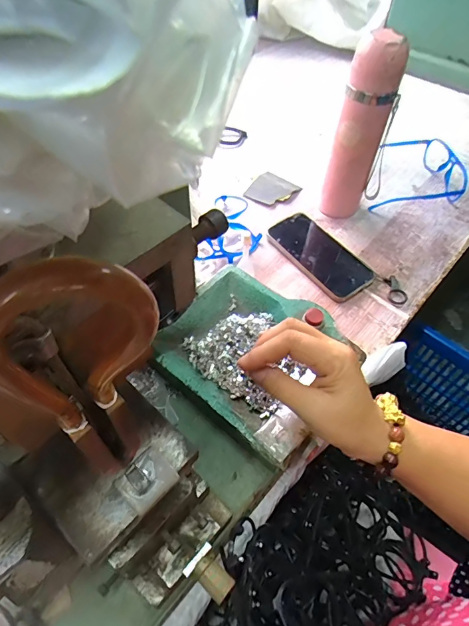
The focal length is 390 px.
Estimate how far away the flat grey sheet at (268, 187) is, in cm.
65.7
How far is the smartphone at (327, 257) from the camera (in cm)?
56.9
